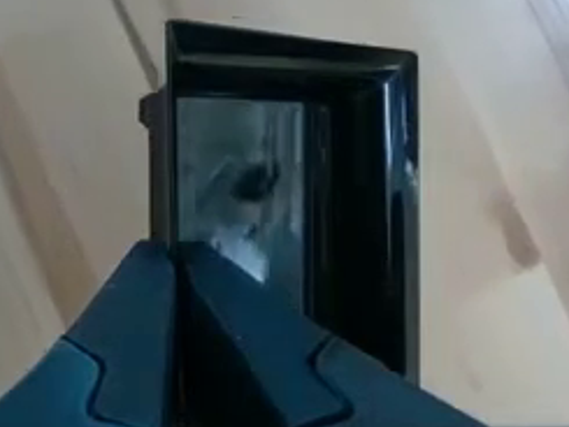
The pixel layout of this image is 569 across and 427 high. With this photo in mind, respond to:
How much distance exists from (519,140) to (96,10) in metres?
0.13

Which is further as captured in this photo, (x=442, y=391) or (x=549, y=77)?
(x=549, y=77)

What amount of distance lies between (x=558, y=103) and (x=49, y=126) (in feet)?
0.50

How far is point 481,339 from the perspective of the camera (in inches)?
8.79

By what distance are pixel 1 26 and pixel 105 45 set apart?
2.6cm

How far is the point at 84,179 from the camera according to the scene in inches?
6.99

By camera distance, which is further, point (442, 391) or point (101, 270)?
point (442, 391)

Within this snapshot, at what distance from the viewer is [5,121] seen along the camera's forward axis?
0.17 m

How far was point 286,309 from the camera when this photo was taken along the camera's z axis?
85 mm

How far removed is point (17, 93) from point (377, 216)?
0.09m

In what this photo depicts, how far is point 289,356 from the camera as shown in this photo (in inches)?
2.91

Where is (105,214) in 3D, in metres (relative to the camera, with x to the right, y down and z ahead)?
(-0.043, 0.000, 0.179)

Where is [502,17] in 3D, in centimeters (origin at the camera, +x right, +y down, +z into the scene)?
(6.2, -5.8, 23.6)

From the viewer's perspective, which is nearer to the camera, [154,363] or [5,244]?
[154,363]

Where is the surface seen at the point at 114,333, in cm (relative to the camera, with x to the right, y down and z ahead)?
(-1.7, 1.2, 7.5)

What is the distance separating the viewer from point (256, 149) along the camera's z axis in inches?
4.94

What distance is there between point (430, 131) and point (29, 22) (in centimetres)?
11.4

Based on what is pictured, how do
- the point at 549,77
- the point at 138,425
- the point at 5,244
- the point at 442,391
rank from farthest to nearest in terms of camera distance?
the point at 549,77 → the point at 442,391 → the point at 5,244 → the point at 138,425

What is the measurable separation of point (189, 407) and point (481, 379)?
14.3 centimetres

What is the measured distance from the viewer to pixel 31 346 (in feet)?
0.56

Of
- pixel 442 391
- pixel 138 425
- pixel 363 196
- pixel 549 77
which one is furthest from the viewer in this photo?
pixel 549 77

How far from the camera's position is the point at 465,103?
0.748 ft

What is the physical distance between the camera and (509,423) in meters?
0.23
